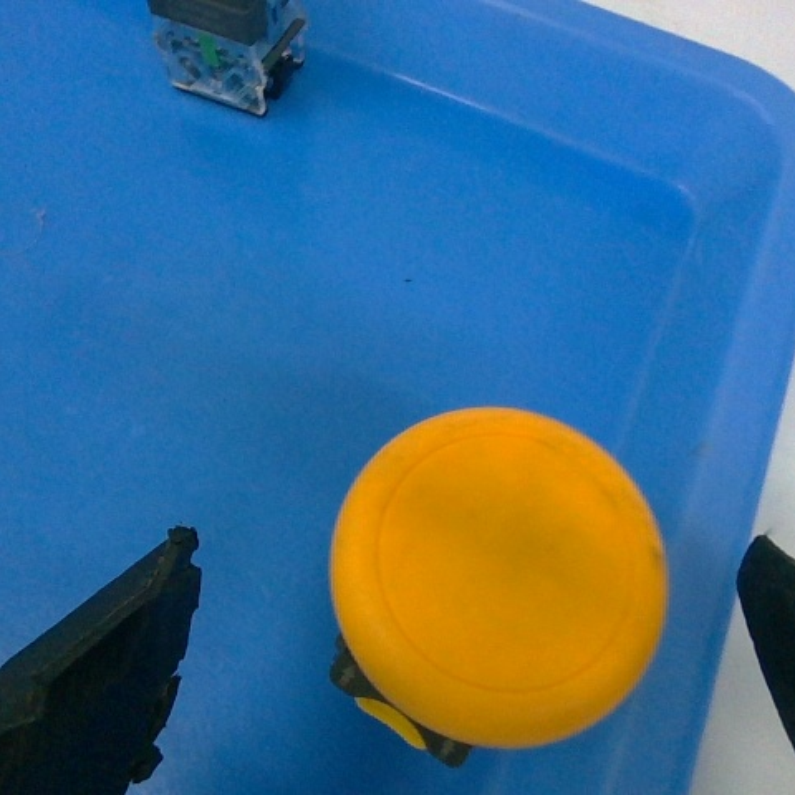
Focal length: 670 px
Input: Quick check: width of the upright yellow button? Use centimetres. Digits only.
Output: 3.8
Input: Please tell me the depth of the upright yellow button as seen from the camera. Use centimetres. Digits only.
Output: 7.3
